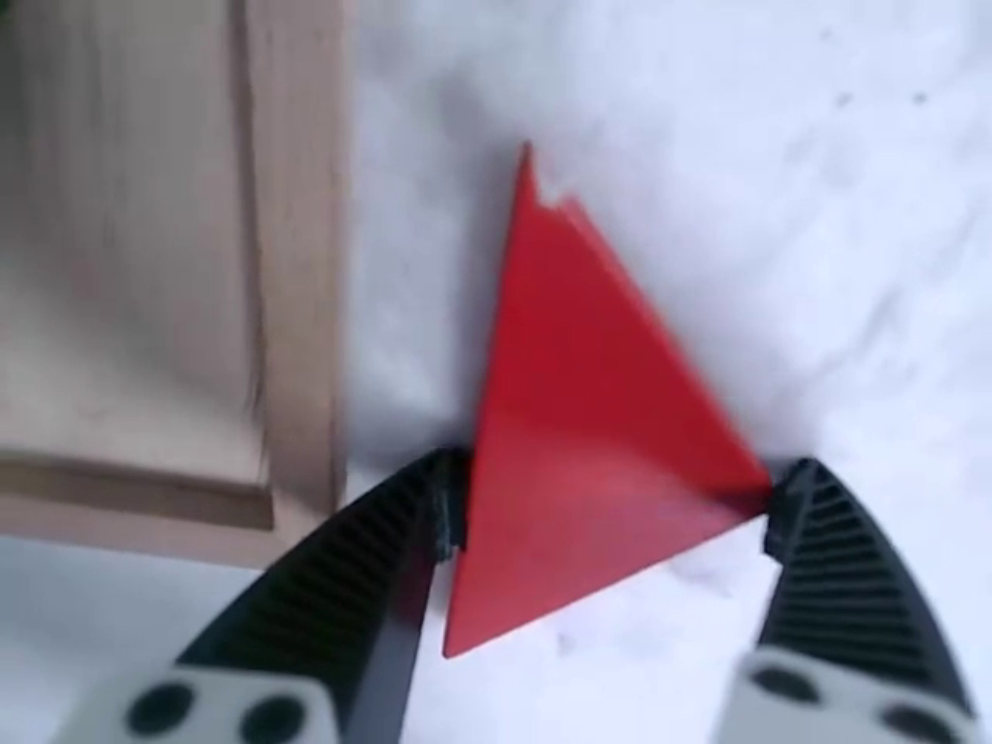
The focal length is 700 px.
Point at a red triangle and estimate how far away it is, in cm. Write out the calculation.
Pixel: (611, 465)
Edges: (484, 402), (741, 443)
Apparent span = √((741 - 484)² + (443 - 402)²) = 260 px
True span ≈ 4.0 cm
Distance from the camera = focal length × true span / apparent span = 700 × 4.0 / 260 = 10.8 cm
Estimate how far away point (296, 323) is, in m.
0.094
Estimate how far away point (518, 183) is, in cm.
9.0
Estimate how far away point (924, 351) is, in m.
0.100
